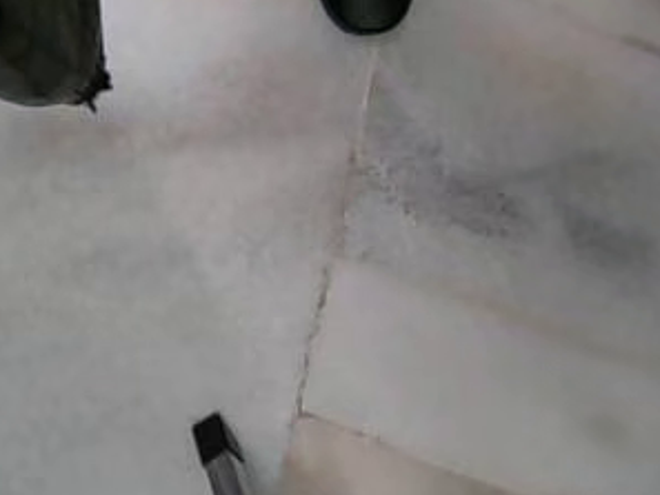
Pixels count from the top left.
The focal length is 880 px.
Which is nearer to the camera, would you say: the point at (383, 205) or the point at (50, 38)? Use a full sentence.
Depth-wise, of the point at (383, 205) and the point at (50, 38), the nearer is the point at (50, 38).

